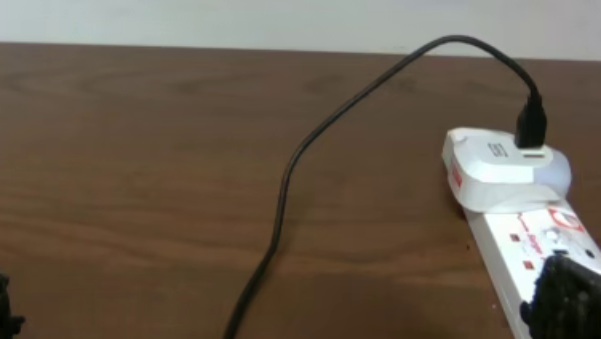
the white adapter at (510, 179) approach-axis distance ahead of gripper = 0.20 m
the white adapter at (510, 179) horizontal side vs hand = Right
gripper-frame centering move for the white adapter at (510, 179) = Right by 0.15 m, down by 0.09 m
